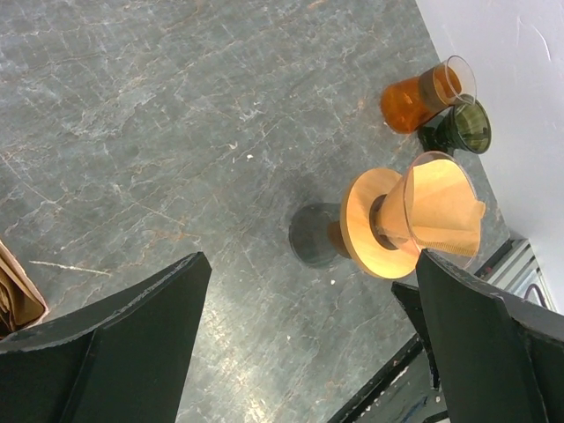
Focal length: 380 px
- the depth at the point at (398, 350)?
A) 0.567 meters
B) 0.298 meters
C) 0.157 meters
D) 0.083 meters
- A)
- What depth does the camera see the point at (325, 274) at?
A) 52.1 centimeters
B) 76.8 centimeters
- A)
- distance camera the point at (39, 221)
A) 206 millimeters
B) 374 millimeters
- B)
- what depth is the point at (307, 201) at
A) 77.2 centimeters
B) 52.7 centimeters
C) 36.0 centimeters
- B)
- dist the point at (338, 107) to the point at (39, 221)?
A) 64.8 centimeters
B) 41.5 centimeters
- B)
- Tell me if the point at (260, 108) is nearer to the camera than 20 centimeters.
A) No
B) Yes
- A)
